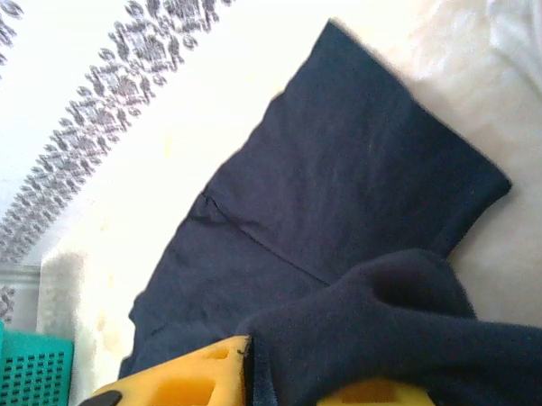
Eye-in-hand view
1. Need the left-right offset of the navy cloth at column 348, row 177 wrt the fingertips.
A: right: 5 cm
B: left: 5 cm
A
